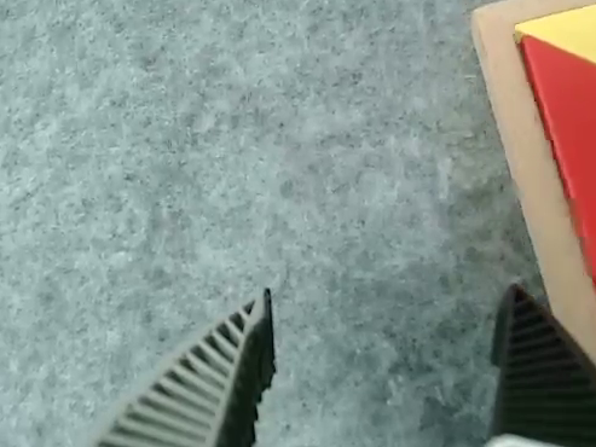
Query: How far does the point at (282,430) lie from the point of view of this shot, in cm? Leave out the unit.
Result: 14.4
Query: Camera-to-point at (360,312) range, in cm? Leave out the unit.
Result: 14.8
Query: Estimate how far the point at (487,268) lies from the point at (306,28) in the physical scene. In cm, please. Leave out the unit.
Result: 9.8
